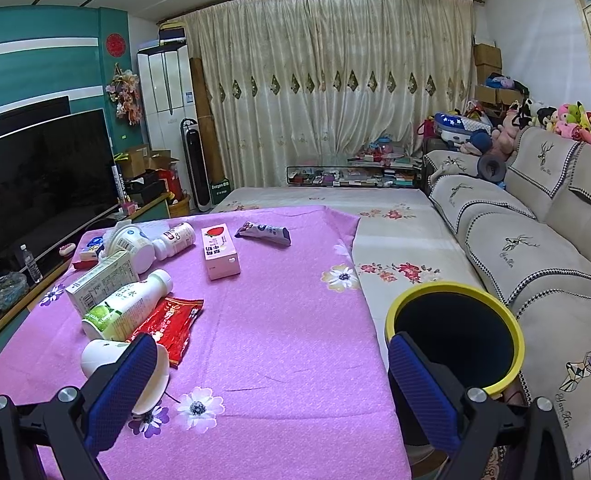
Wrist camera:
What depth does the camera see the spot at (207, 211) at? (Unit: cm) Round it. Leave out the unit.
259
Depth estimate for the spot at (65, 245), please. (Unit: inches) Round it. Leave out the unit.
52
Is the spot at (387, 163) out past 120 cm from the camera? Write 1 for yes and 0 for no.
1
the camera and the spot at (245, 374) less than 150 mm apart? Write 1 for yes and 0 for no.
0
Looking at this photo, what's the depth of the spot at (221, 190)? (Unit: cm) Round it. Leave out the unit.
280
